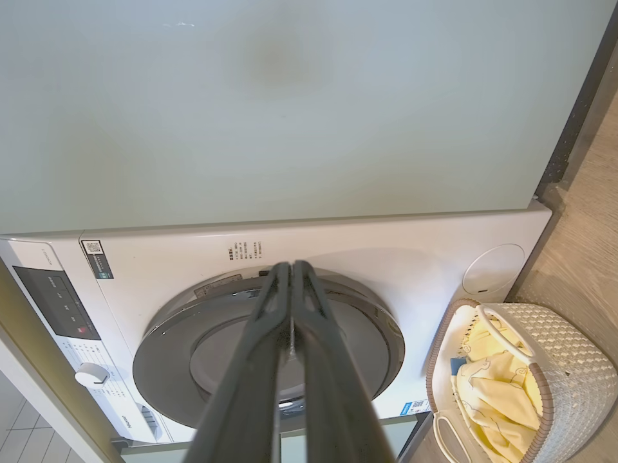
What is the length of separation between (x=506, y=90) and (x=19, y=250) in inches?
25.05

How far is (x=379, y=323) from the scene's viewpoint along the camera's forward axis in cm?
50.6

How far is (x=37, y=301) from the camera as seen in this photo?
1.431ft

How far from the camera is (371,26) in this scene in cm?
31.3

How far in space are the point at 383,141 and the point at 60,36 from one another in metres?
0.343

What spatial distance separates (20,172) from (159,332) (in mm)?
263

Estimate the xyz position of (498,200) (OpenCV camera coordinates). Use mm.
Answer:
(271, -45, 461)

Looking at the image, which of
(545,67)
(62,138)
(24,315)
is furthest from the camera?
(24,315)

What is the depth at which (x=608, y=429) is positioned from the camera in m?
0.435

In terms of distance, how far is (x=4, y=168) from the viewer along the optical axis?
31.7cm

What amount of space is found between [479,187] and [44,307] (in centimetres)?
65.0

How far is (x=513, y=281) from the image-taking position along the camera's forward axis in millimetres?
574

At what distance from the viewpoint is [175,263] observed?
0.421 m

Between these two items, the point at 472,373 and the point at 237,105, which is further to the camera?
the point at 472,373

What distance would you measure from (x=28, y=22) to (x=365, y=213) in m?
0.404

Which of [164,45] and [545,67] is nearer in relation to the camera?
[164,45]

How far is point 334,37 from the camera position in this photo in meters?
0.313

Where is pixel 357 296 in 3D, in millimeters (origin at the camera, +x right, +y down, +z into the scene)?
(70, 95, 462)

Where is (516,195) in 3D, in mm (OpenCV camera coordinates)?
(299, -51, 463)

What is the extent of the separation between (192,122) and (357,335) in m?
0.408

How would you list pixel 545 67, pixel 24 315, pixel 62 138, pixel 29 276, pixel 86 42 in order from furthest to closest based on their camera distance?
pixel 24 315, pixel 29 276, pixel 545 67, pixel 62 138, pixel 86 42

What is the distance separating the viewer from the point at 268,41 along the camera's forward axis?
304 mm
